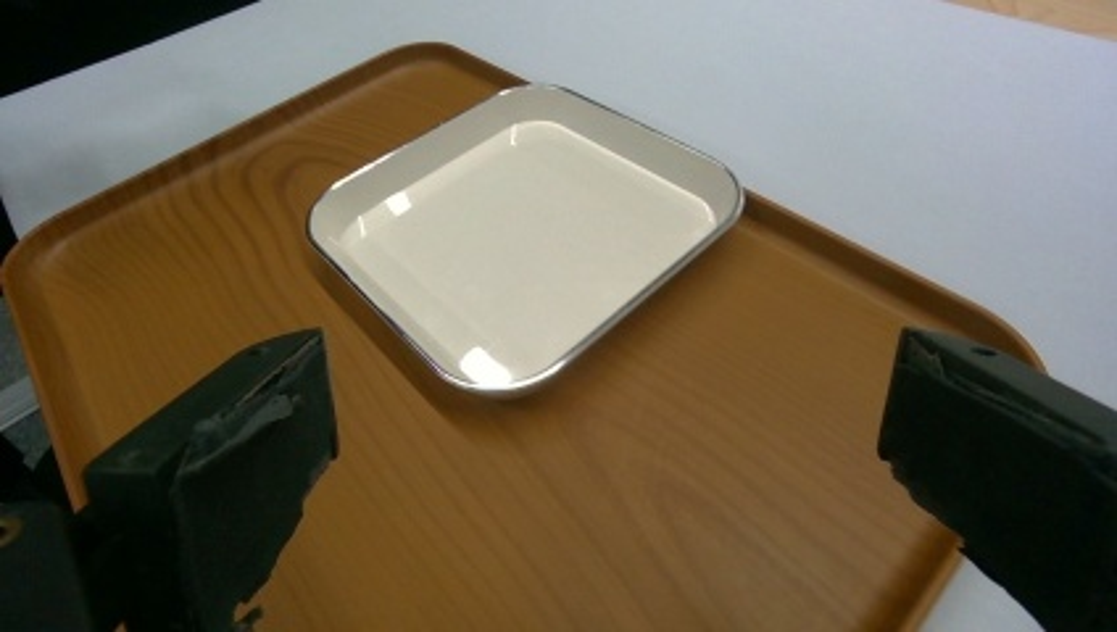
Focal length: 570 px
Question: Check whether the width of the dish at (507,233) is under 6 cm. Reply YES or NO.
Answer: NO

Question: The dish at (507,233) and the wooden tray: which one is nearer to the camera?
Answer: wooden tray

